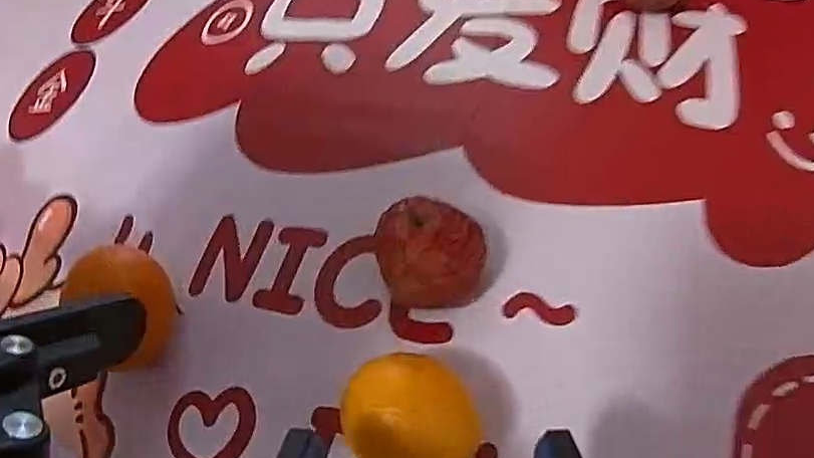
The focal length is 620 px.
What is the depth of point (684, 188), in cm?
18.9
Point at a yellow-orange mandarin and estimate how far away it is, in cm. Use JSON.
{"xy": [412, 419], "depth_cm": 14.3}
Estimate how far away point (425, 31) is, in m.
0.24
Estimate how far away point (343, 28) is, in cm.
25.0
